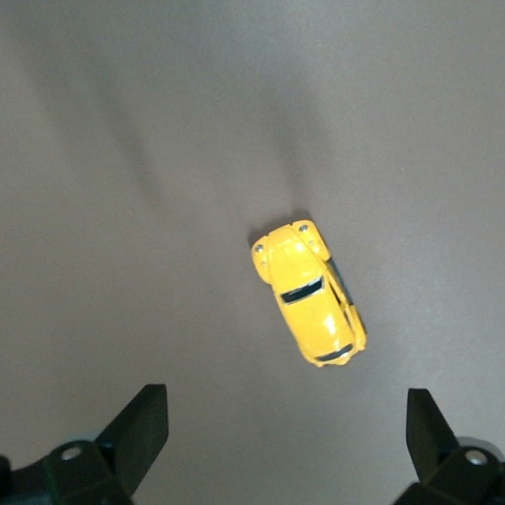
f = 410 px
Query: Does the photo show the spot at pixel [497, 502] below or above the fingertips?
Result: Below.
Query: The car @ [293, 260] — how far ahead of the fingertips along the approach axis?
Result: 96 mm forward.
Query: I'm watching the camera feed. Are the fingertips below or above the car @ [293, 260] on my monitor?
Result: Below.
